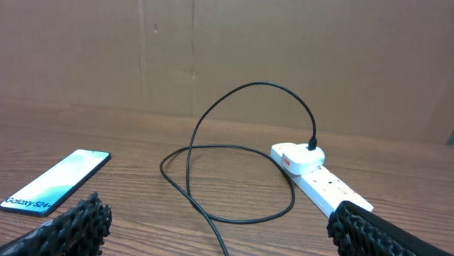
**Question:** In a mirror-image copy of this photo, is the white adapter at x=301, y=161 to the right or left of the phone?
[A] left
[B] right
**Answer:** [A] left

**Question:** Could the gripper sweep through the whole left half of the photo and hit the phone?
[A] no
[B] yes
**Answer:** [B] yes

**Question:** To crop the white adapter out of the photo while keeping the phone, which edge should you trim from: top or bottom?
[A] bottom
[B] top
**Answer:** [B] top

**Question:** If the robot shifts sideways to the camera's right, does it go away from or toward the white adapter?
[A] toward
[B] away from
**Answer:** [A] toward

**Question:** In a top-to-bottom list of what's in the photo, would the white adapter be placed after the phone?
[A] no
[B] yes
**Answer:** [A] no

